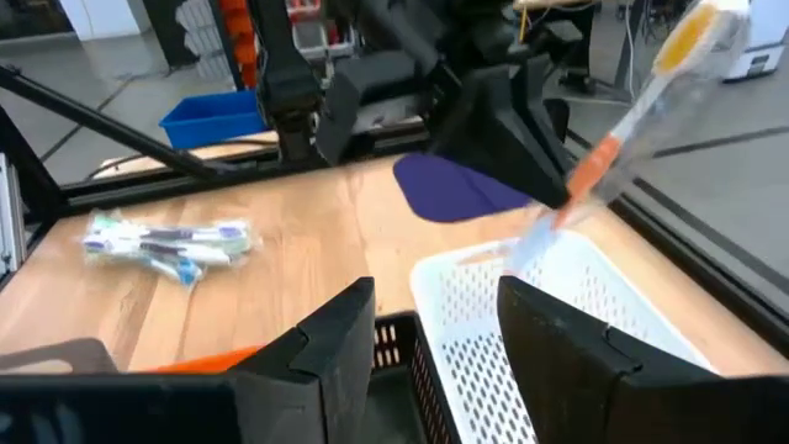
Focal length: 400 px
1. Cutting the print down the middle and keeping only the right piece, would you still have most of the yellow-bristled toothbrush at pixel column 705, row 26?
yes
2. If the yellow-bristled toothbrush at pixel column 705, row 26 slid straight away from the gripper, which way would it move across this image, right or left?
right
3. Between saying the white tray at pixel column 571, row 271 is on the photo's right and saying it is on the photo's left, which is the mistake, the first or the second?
the second
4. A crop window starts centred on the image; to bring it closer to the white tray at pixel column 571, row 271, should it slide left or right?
right
